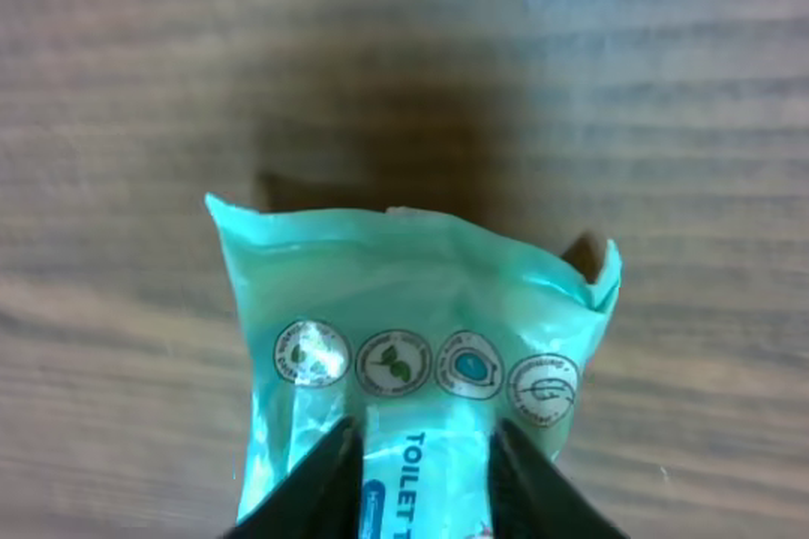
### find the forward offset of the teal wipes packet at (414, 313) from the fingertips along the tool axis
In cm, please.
Around 0.6 centimetres.

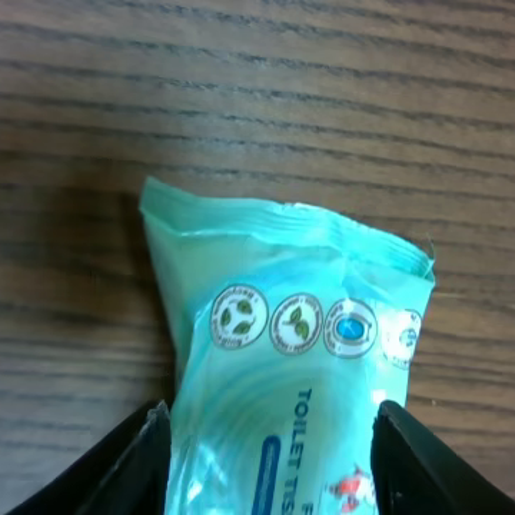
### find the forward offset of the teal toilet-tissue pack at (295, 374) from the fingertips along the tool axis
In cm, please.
Around 1.4 centimetres.

